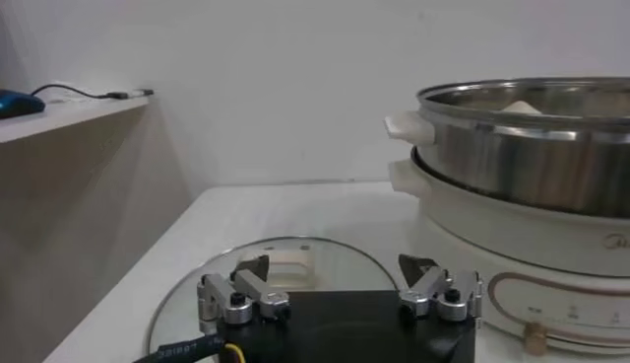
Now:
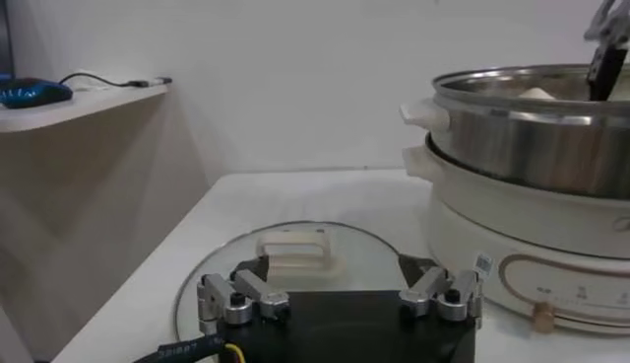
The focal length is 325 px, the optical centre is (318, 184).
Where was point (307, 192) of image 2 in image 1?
[293, 206]
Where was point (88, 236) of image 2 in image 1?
[64, 253]
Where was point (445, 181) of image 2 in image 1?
[432, 196]
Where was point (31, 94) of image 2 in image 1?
[1, 105]
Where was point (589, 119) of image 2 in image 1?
[574, 134]
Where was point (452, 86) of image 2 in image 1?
[437, 99]
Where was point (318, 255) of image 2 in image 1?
[301, 276]
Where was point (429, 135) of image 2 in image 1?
[415, 149]
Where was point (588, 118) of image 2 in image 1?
[573, 133]
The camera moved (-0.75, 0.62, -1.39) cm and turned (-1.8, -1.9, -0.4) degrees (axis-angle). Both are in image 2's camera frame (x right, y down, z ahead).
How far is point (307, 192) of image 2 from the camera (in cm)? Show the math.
Match in image 1: (293, 206)
Lens distortion: small
With the camera's turn undone = (293, 206) rotated by (1.8, 1.9, 0.4) degrees = (304, 196)
Disparity in y = 196 - 192 = 4 px, too small to triangulate
Depth by eye ≈ 63.5 cm
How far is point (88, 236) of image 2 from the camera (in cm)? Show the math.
Match in image 1: (64, 253)
Lens distortion: small
With the camera's turn undone = (64, 253) rotated by (1.8, 1.9, 0.4) degrees = (82, 239)
Disparity in x = 82 - 88 = -6 px, too small to triangulate
Depth by eye ≈ 85.2 cm
